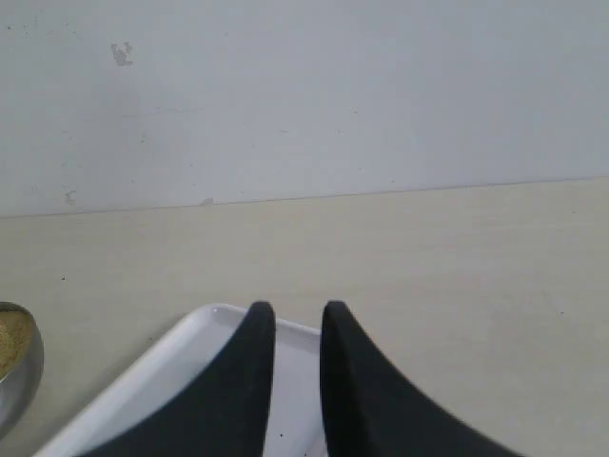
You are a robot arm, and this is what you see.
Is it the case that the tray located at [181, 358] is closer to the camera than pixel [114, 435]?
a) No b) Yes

a

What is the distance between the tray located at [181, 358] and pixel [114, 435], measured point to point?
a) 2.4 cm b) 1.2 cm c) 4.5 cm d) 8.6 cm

d

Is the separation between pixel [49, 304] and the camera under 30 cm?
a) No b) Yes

a

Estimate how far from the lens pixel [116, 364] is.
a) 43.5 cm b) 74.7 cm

a

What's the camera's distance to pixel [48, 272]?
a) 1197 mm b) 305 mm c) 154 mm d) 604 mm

d

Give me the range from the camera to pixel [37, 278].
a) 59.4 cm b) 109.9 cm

a

